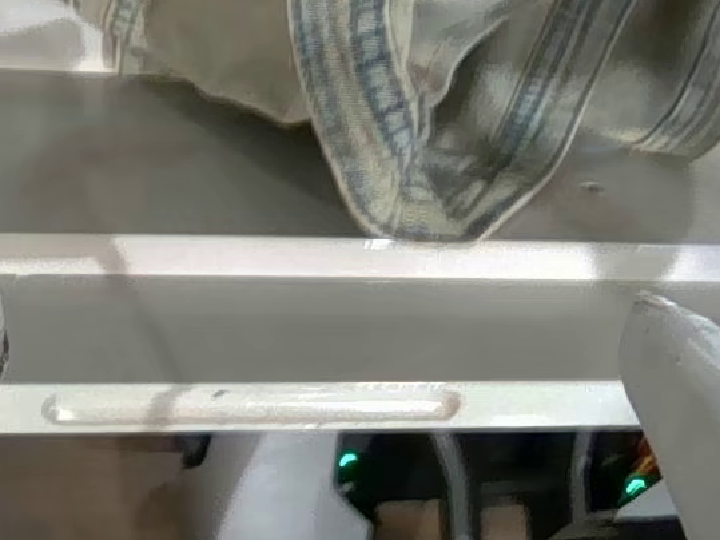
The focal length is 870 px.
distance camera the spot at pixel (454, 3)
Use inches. 10.1 in
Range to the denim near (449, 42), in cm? 26.4 cm
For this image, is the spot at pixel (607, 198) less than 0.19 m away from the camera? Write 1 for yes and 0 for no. 0
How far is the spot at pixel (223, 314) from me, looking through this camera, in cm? 27.7 cm
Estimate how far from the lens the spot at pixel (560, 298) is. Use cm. 31.9 cm
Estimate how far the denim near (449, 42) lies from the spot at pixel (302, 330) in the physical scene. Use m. 0.095 m
